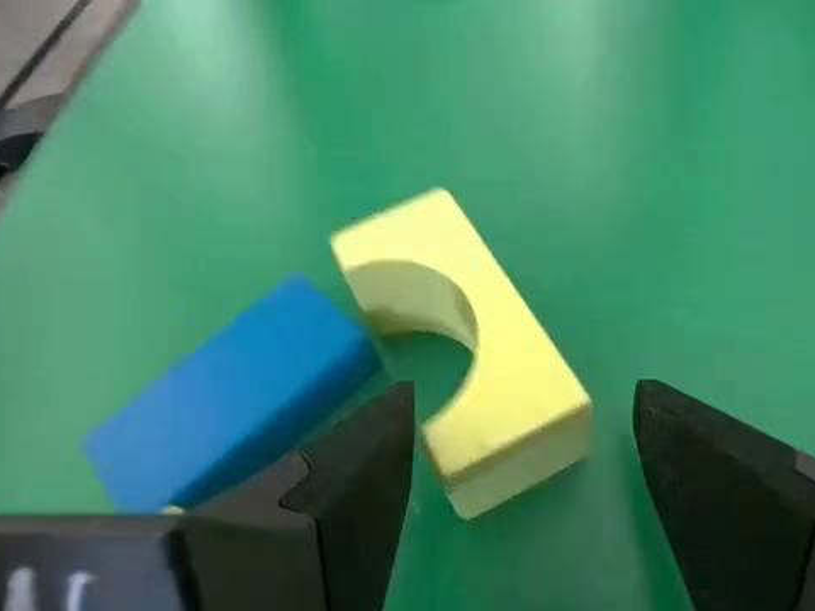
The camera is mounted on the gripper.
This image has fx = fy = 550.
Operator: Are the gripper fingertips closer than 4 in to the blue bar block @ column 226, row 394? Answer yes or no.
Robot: yes
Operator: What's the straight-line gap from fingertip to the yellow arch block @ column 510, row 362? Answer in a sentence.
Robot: From the end effector fingertips to the yellow arch block @ column 510, row 362 it is 11 mm.
